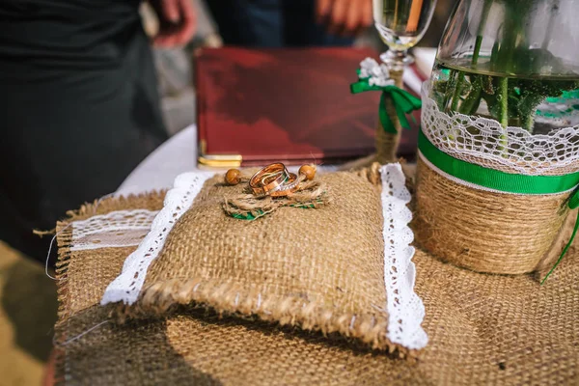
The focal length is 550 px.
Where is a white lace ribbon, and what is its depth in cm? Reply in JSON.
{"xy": [399, 261], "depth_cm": 31.8}
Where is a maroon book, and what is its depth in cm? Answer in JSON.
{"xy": [284, 107], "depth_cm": 51.5}
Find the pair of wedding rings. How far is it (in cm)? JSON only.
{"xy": [274, 181], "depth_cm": 31.6}
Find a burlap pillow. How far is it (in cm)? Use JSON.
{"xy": [279, 262], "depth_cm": 28.6}
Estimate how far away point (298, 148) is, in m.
0.447
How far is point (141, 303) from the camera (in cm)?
27.7
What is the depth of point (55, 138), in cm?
51.5
